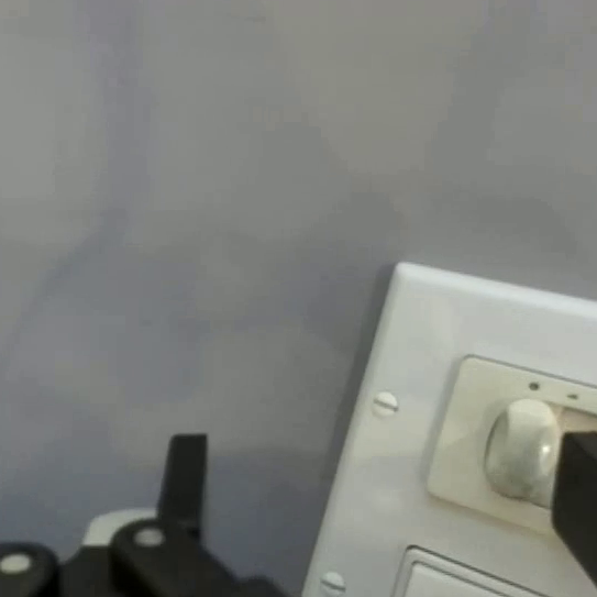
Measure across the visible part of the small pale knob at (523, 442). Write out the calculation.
Real span ~ 2.2 cm
Opposite edges: (514, 497), (531, 399)
Apparent span = sqrt((531 - 514)**2 + (497 - 399)**2) = 99 px
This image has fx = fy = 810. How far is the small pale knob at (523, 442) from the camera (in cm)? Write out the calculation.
Depth = focal length * real span / apparent span = 810 * 2.2 / 99 = 18.0 cm
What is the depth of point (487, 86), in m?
0.193
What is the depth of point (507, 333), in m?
0.184
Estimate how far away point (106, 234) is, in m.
0.247
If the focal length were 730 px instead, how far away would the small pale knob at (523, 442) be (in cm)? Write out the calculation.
Depth = focal length * real span / apparent span = 730 * 2.2 / 99 = 16.2 cm
